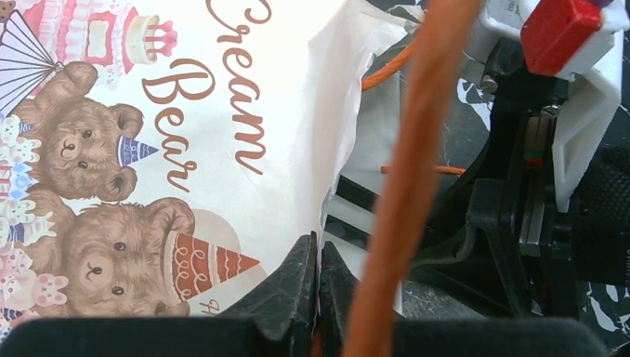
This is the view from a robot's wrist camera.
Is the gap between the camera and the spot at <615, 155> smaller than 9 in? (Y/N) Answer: Y
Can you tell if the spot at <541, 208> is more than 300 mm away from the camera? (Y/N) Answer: N
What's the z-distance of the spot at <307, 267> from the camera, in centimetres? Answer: 11.0 cm, roughly.
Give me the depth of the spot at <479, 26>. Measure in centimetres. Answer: Depth: 11.7 cm.
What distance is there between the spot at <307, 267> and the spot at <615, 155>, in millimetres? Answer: approx 129 mm
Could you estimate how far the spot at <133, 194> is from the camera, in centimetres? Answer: The depth is 20.1 cm.
